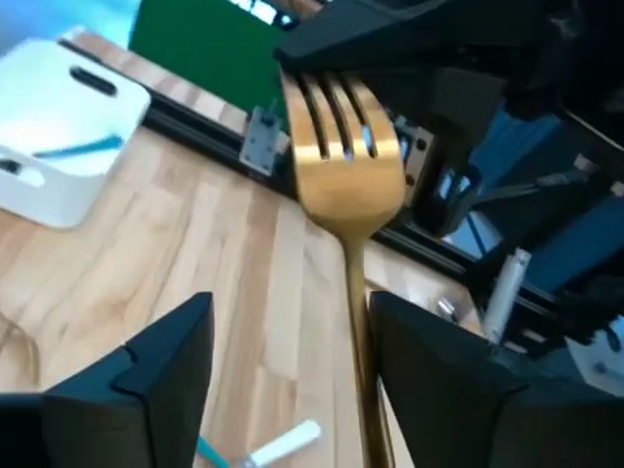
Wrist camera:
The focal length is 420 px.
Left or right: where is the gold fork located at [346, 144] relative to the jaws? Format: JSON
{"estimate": "right"}
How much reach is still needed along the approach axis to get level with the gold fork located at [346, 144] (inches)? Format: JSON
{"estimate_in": 0.5}
